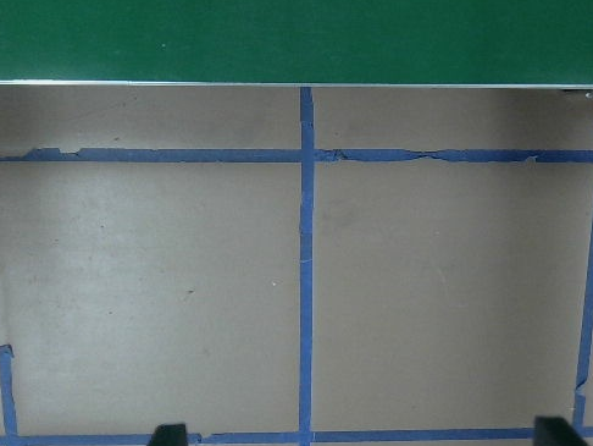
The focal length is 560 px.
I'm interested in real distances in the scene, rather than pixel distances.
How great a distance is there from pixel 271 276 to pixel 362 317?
8.4cm

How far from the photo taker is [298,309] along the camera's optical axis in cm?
46.8

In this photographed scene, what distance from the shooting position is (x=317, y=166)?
44.8 centimetres

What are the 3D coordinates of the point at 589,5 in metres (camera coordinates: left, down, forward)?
(-0.190, -0.141, 0.359)

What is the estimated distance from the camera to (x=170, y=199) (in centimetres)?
45.2

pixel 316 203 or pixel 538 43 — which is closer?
pixel 538 43

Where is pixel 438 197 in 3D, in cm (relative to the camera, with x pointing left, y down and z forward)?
(-11.5, -2.1, 45.3)

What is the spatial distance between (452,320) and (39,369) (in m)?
0.346

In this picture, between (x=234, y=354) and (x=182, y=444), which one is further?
(x=234, y=354)

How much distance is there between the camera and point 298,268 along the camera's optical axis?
0.462 meters

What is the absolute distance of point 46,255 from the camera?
0.459 m

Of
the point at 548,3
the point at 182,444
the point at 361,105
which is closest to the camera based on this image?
the point at 182,444

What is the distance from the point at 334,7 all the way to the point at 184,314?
0.871 ft

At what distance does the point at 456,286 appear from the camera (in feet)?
1.526

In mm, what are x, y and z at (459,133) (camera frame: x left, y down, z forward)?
(-129, -71, 444)

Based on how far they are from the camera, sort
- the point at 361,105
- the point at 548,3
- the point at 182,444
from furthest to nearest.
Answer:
the point at 361,105 → the point at 548,3 → the point at 182,444

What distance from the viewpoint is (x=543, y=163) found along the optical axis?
448mm

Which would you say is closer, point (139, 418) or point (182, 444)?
point (182, 444)

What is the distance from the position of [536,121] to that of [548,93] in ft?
0.077

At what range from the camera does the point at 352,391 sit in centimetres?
48.0

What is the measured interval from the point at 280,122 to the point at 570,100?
0.757ft

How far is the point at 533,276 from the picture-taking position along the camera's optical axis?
1.523 ft

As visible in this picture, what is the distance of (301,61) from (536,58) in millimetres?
153
